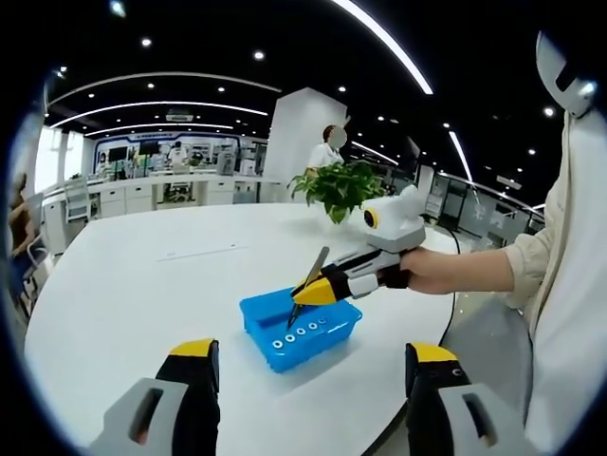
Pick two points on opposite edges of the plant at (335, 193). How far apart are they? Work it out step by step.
Actual size ≈ 32.6 cm
Edge pixels: (307, 203), (379, 179)
Apparent size = sqrt((379 - 307)^2 + (203 - 179)^2) = 76 px
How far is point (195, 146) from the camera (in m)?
4.377
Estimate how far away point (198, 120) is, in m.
3.781
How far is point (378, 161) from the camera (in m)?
4.703
